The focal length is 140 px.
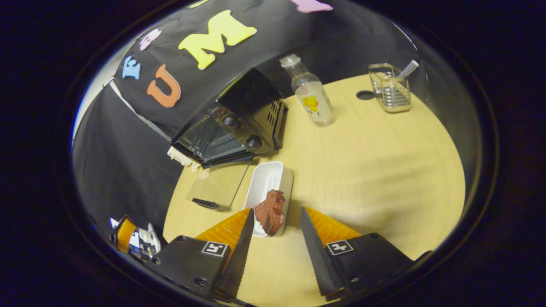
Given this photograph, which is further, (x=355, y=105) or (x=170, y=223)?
(x=170, y=223)

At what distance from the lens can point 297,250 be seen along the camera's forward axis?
163 mm

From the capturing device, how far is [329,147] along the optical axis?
25.7cm

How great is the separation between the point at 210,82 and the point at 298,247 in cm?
80.2

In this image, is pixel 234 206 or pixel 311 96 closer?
pixel 311 96

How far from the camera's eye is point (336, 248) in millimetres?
61

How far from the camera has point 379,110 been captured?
0.23m

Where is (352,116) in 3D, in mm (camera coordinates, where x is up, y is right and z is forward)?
(109, 185, 268)

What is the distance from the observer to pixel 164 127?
2.915 feet

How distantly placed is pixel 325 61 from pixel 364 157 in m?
0.48

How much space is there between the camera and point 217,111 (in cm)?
21.8

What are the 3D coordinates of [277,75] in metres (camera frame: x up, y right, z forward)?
(0.400, 0.018, 0.489)

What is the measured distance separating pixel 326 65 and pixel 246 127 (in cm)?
47.0

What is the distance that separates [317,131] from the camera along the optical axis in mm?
305

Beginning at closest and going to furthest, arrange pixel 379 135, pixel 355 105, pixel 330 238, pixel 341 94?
1. pixel 330 238
2. pixel 379 135
3. pixel 355 105
4. pixel 341 94

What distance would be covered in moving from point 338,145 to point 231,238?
0.25 meters

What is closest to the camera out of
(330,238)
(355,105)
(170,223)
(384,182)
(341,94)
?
(330,238)

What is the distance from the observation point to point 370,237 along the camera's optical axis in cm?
6.2

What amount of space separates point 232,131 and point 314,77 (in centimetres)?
20.0

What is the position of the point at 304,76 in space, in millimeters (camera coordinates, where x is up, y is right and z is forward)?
(172, 59, 209)

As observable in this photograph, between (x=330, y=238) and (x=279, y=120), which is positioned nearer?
(x=330, y=238)

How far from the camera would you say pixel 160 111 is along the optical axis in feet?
2.43

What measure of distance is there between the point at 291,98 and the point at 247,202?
17.91 inches
